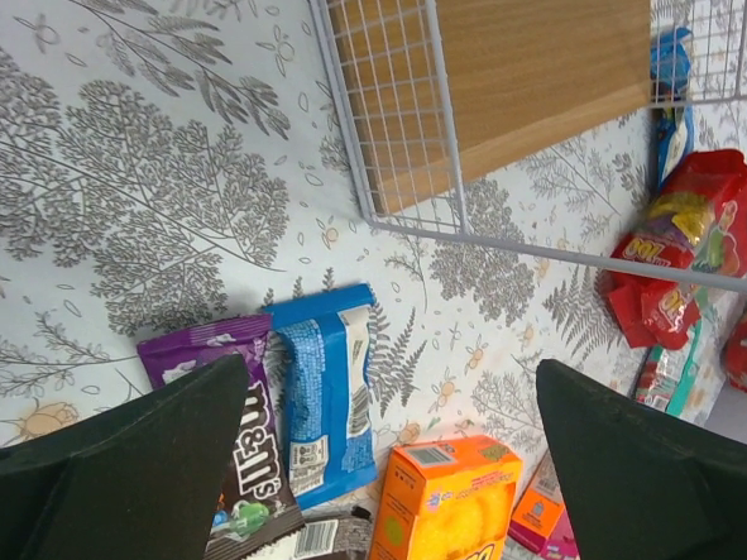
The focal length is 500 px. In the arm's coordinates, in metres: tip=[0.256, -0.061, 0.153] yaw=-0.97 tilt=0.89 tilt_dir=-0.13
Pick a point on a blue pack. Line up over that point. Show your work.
Blue pack: at (321, 328)
Where the gripper would land: (224, 290)
Error right in the picture ≈ 0.044 m
Error up in the picture ≈ -0.024 m
Picture right, in the arm's axes = (cos(yaw), sin(yaw)) = (cos(-0.97), sin(-0.97)) = (0.565, -0.825)
Picture up, in the arm's axes = (-sin(yaw), cos(yaw)) = (0.825, 0.565)
Move = error right × picture right + error up × picture up = 0.044 × (0.565, -0.825) + (-0.024) × (0.825, 0.565) = (0.005, -0.050) m
New position = tip + move = (0.256, -0.061) + (0.005, -0.050) = (0.261, -0.111) m
Distance to move = √(0.005² + (-0.050)²) = 0.050 m
Lined up already (within 0.02 m)? 0.050 ≥ 0.02, so no
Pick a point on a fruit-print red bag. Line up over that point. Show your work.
Fruit-print red bag: at (698, 226)
Where the gripper would land: (224, 290)
Error right in the picture ≈ 0.399 m
Error up in the picture ≈ 0.013 m
Picture right, in the arm's axes = (cos(yaw), sin(yaw)) = (cos(-0.97), sin(-0.97)) = (0.565, -0.825)
Picture up, in the arm's axes = (-sin(yaw), cos(yaw)) = (0.825, 0.565)
Move = error right × picture right + error up × picture up = 0.399 × (0.565, -0.825) + 0.013 × (0.825, 0.565) = (0.236, -0.322) m
New position = tip + move = (0.256, -0.061) + (0.236, -0.322) = (0.492, -0.383) m
Distance to move = √(0.236² + (-0.322)²) = 0.399 m
Lined up already (within 0.02 m)? 0.399 ≥ 0.02, so no
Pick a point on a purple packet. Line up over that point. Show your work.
Purple packet: at (257, 508)
Where the gripper would land: (224, 290)
Error right in the picture ≈ 0.003 m
Error up in the picture ≈ -0.123 m
Picture right, in the arm's axes = (cos(yaw), sin(yaw)) = (cos(-0.97), sin(-0.97)) = (0.565, -0.825)
Picture up, in the arm's axes = (-sin(yaw), cos(yaw)) = (0.825, 0.565)
Move = error right × picture right + error up × picture up = 0.003 × (0.565, -0.825) + (-0.123) × (0.825, 0.565) = (-0.100, -0.072) m
New position = tip + move = (0.256, -0.061) + (-0.100, -0.072) = (0.156, -0.133) m
Distance to move = √((-0.100)² + (-0.072)²) = 0.123 m
Lined up already (within 0.02 m)? 0.123 ≥ 0.02, so no
